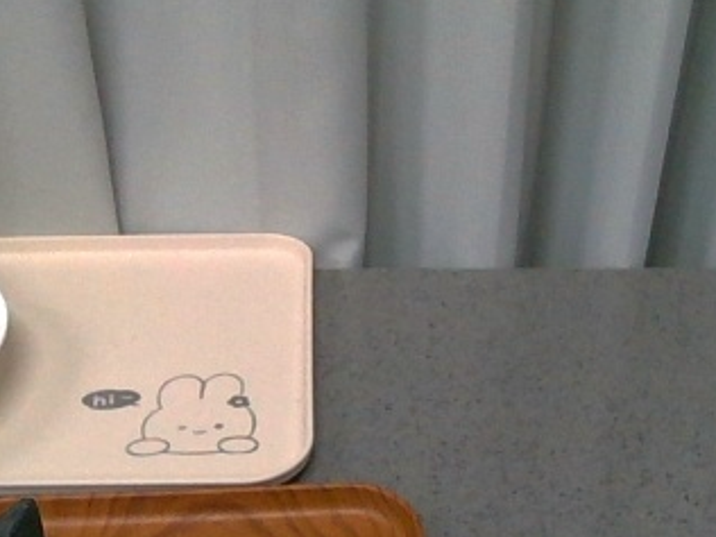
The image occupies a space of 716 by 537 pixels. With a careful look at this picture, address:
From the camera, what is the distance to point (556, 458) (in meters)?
0.466

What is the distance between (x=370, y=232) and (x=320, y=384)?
172 mm

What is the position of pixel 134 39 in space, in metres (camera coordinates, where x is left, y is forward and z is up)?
(0.144, 0.584, 0.147)

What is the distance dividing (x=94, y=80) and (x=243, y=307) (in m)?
0.179

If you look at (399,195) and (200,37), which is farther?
(399,195)

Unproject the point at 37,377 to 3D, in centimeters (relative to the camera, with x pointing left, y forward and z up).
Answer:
(19.0, 52.5, -6.5)

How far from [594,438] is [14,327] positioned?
1.190 ft

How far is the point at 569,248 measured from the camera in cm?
67.5

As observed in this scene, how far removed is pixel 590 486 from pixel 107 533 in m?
0.236

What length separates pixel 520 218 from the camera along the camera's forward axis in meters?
0.657

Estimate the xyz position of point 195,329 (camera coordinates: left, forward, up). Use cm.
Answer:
(10.3, 57.0, -3.9)

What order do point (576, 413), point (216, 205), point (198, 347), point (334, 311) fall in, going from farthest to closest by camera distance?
point (216, 205) > point (334, 311) > point (198, 347) > point (576, 413)

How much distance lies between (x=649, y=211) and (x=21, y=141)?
17.23 inches

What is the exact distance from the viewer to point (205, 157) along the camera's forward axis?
2.048 feet

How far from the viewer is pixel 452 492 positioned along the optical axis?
0.442m

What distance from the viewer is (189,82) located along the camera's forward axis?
0.597 metres

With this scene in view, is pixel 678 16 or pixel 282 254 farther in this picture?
pixel 282 254

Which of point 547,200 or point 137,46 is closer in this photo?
point 137,46

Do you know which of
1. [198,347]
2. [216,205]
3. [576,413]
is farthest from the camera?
[216,205]

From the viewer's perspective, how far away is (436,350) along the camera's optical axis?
0.560 m

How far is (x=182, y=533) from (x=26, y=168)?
1.035 feet

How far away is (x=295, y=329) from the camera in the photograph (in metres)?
0.567

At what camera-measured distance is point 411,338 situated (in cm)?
57.1
